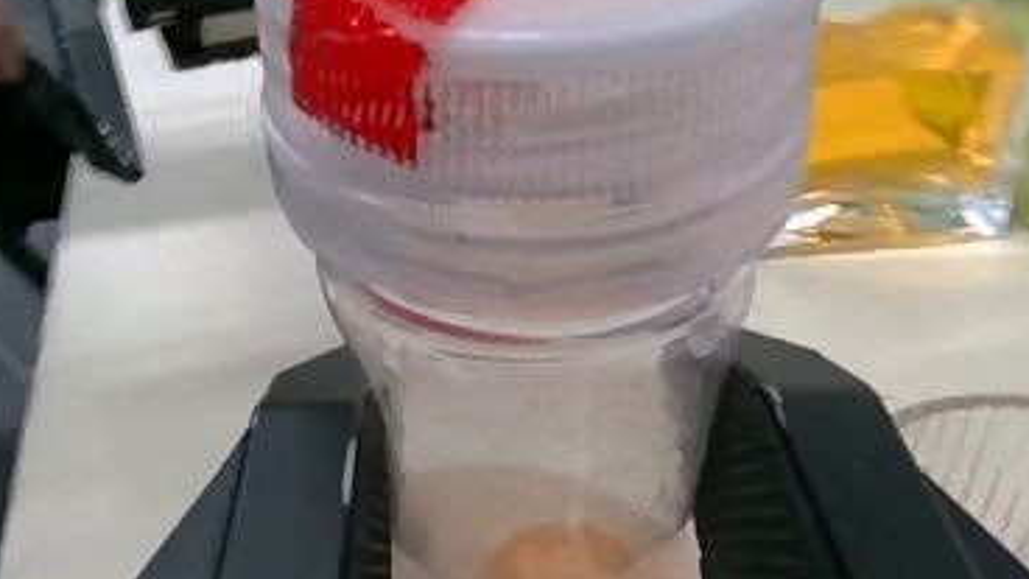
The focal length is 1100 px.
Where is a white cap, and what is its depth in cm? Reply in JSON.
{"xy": [605, 166], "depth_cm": 6.2}
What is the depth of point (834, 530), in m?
0.066
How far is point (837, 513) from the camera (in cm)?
6.7
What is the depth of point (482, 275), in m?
0.067
